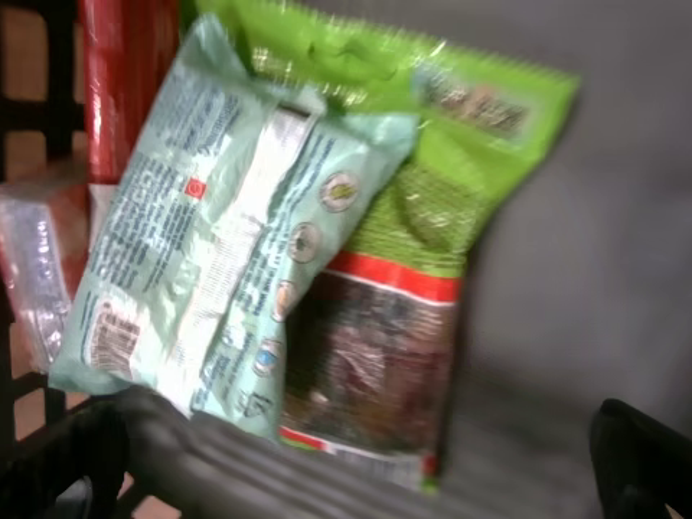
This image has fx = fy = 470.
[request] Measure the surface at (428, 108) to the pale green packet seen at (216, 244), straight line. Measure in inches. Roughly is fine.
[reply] My estimate is 3in.
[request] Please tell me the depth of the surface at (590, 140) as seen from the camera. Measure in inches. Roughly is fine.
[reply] Somewhere near 6in.
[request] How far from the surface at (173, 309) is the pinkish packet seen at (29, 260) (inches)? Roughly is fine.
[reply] Roughly 2in in a straight line.
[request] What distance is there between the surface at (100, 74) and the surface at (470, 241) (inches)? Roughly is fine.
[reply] Close to 5in.
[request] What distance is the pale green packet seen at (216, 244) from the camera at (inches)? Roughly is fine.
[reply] Approximately 6in.
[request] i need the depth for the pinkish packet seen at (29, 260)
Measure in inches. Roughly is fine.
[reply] About 6in.
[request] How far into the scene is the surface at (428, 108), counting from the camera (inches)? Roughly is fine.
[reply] Somewhere near 6in.
